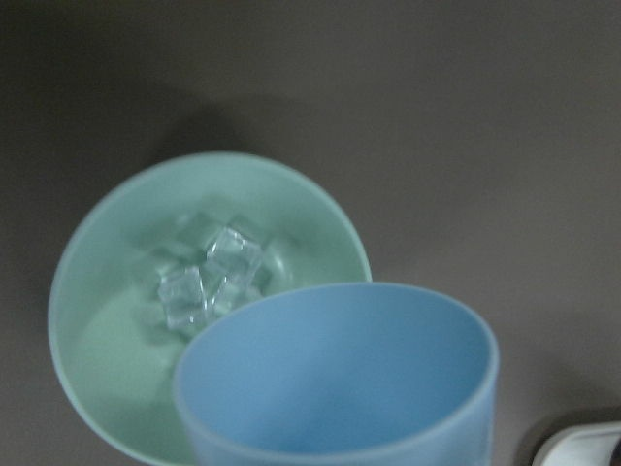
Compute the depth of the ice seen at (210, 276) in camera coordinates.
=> 0.225 m
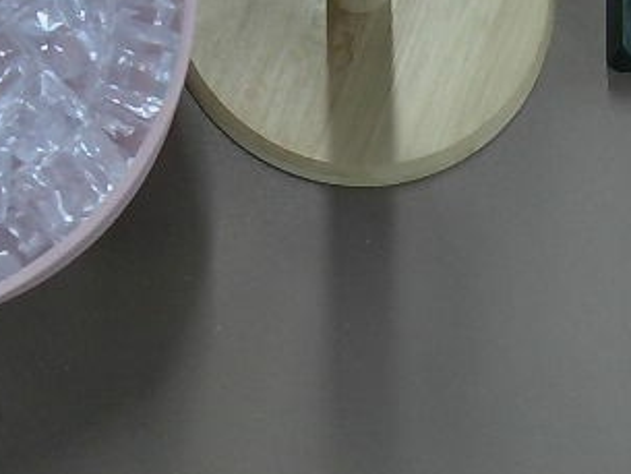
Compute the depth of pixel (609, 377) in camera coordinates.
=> 0.359 m
